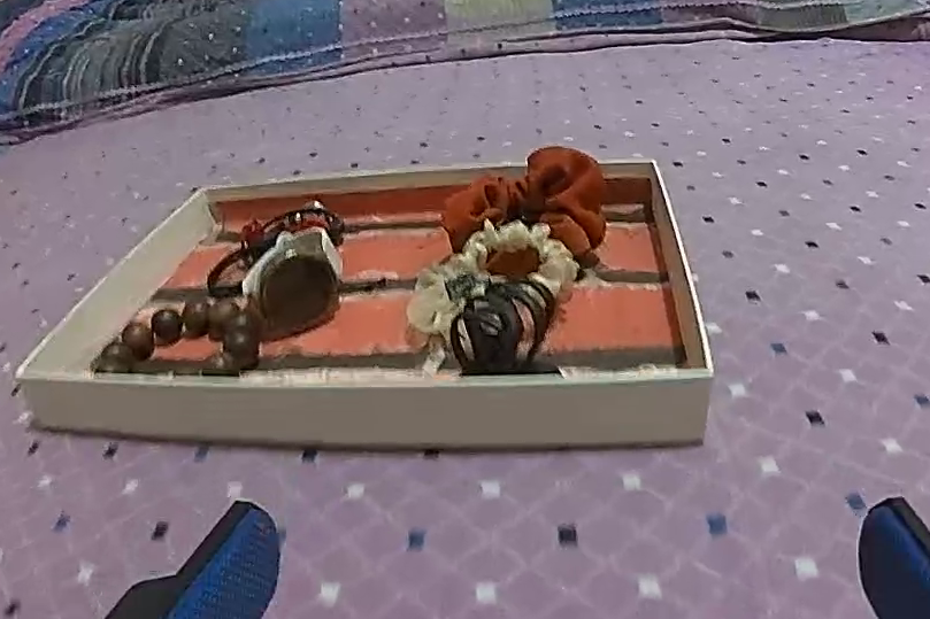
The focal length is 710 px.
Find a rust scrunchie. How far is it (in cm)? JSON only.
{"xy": [559, 192], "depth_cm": 38.8}
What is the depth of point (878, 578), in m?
0.099
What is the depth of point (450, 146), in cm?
61.8
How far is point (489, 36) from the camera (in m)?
1.004
